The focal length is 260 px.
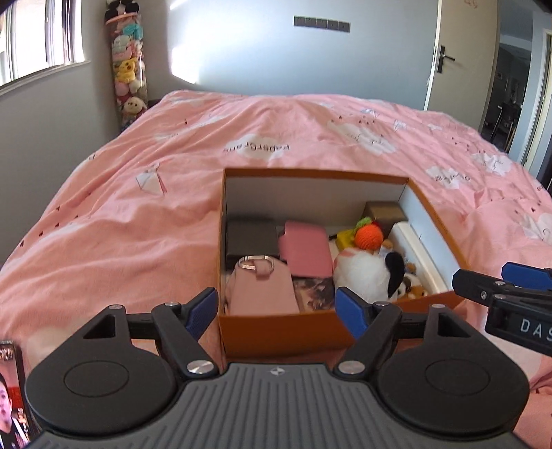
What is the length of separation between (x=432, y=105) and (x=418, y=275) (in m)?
2.133

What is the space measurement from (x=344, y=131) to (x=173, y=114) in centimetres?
62.0

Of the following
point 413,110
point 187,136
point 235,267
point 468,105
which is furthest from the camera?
point 468,105

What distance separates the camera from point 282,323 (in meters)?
0.203

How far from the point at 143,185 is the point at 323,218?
0.320 m

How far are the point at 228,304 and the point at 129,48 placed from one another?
2.057 metres

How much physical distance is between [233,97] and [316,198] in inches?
37.70

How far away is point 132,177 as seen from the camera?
44.3cm

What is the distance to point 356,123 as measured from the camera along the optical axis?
0.806 m

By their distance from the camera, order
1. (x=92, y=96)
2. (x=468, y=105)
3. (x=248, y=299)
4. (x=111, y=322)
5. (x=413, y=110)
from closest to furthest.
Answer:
(x=111, y=322), (x=248, y=299), (x=413, y=110), (x=92, y=96), (x=468, y=105)

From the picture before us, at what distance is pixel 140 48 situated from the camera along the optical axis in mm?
1402

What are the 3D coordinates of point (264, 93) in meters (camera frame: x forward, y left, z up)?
(1.842, 0.098, 1.096)

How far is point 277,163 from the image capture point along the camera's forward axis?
587mm

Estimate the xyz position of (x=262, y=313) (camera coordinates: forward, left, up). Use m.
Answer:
(0.275, 0.017, -0.090)

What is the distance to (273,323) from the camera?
0.202 m

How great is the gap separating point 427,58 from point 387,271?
87.31 inches

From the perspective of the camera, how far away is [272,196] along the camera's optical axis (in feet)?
1.241

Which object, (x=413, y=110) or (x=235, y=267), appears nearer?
(x=235, y=267)

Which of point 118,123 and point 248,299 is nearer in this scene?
point 248,299

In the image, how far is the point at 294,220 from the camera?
41.7 cm

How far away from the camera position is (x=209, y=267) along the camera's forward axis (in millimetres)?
307

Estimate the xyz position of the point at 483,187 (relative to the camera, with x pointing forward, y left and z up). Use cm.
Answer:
(59.3, -63.5, 13.7)
